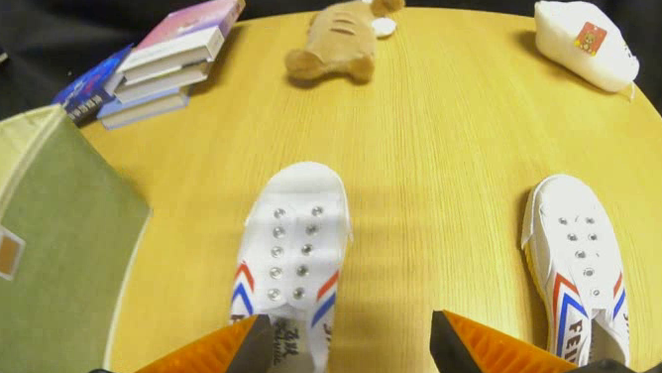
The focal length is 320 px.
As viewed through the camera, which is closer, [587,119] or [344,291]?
[344,291]

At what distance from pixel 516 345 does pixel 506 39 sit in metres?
0.567

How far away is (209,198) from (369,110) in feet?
0.708

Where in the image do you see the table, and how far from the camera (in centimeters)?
(443, 117), 35.1 centimeters

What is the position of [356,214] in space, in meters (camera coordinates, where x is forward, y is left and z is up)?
(0.291, -0.023, -0.029)

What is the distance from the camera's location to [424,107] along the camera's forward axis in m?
0.366

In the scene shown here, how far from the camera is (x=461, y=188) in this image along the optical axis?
0.950 ft

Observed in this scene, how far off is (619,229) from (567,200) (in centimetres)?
9.3

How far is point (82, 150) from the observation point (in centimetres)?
23.0

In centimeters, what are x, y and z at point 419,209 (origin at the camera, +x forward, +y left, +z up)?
(28.3, -7.9, -2.4)

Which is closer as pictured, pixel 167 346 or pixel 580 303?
pixel 580 303

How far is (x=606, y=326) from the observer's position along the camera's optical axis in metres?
0.150

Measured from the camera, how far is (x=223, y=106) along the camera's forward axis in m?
0.435

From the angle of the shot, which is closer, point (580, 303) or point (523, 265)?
point (580, 303)

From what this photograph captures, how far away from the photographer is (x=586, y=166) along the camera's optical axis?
280 millimetres

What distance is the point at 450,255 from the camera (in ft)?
0.827

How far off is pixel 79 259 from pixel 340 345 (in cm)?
24.6

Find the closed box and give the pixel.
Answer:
[42,257]

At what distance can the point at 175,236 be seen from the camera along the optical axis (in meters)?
0.309
